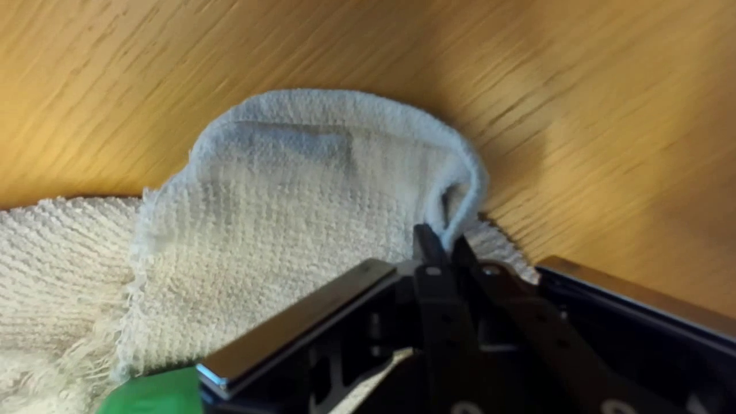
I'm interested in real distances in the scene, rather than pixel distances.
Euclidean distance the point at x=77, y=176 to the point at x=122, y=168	0.9 inches
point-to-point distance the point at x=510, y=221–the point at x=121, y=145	6.7 inches
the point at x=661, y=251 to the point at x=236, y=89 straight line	7.5 inches
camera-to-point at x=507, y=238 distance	7.2 inches
